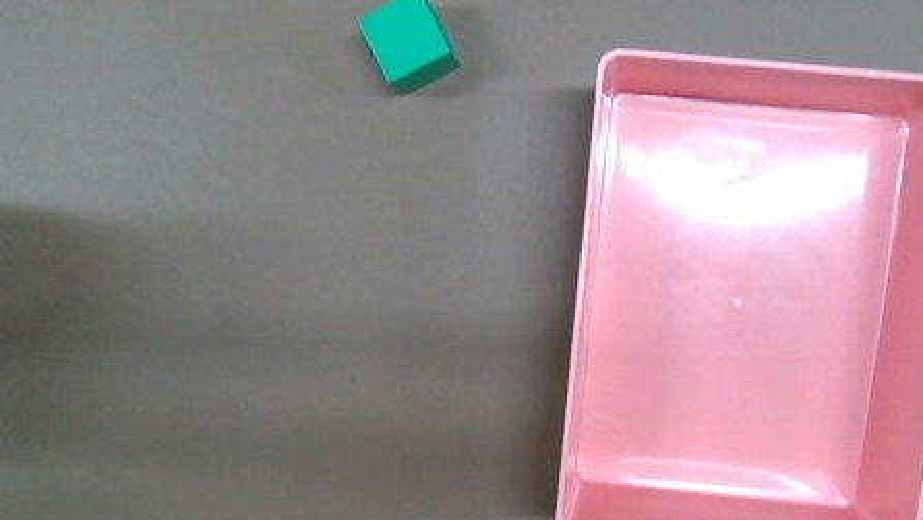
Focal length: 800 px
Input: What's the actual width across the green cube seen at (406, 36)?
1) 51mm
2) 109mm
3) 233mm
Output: 1
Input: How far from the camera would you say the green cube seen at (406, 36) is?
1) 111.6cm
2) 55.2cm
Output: 2
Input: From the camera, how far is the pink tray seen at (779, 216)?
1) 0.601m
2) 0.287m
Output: 1
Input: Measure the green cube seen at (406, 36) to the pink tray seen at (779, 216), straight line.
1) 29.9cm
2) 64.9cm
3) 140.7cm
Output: 1
